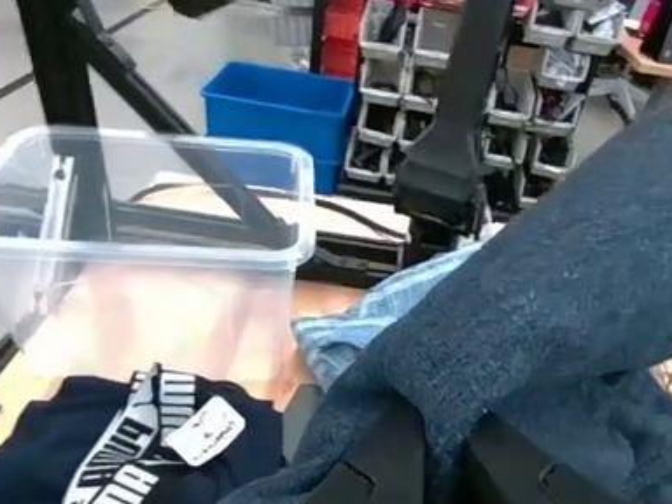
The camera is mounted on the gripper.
Prompt: I'd like to know the distance between the light blue denim garment at <331, 335> and the cloth at <13, 492>.
Response: 252 mm

Prompt: width check, the white tag at <212, 429> vs 20 mm: is it wider
Return a boolean.
Response: true

Prompt: Is the light blue denim garment at <331, 335> farther from the camera than the cloth at <13, 492>, or is it the other way around?
Response: the light blue denim garment

